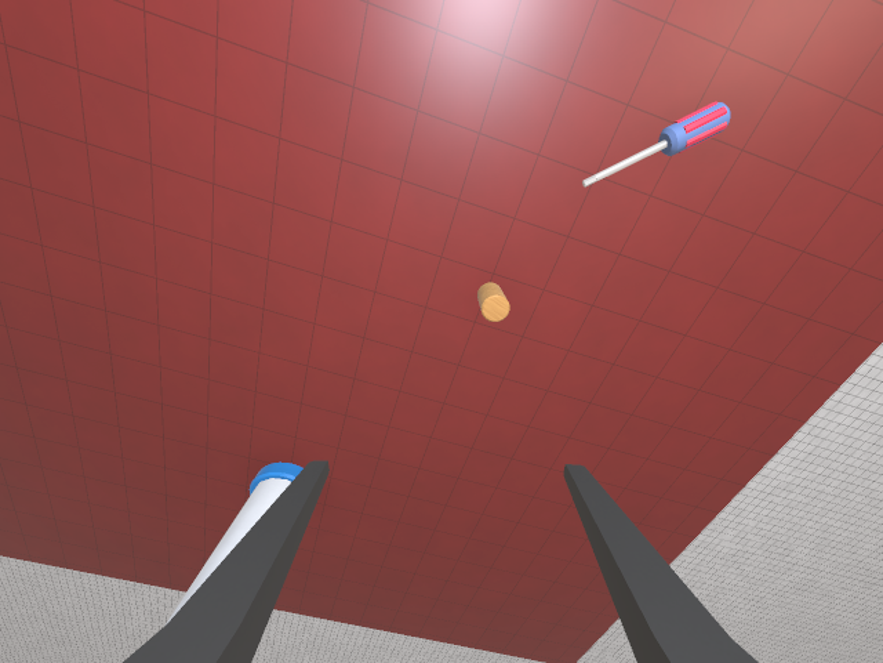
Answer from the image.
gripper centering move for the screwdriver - right by 18.7 centimetres / up by 13.2 centimetres
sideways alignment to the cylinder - right by 4.2 centimetres
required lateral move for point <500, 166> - right
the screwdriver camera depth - 25.8 centimetres
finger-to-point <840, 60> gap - 44.1 centimetres
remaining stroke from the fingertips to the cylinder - 20.1 centimetres
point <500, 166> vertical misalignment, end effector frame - up by 11.4 centimetres
